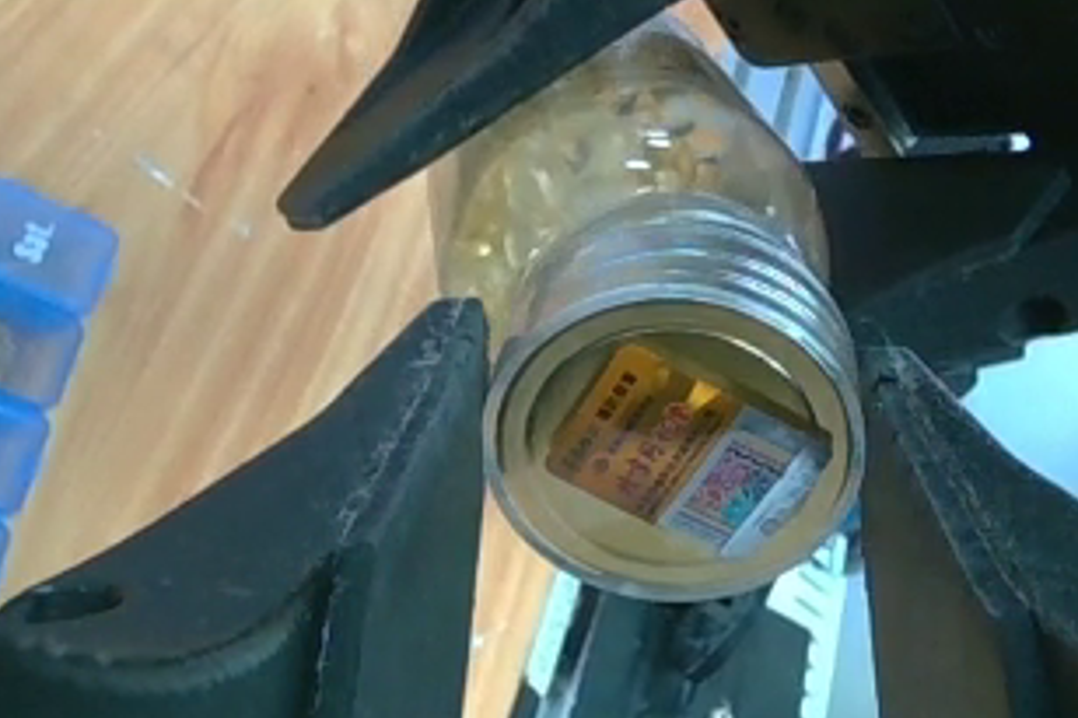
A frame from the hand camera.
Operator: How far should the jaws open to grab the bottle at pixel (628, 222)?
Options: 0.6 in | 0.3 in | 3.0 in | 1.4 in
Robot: 1.4 in
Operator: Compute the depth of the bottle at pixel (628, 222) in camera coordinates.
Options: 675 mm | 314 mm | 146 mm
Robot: 146 mm
